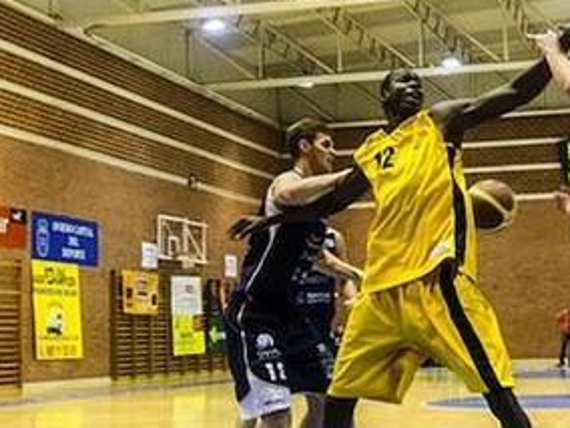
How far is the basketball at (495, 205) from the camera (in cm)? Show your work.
Endpoints: (491, 178), (491, 232)
Actual span ~ 23.8 cm
Apparent span = 232 - 178 = 54 px
Focal length ~ 1360 px
Distance = focal length * actual span / apparent span = 1360 * 23.8 / 54 = 599.4 cm
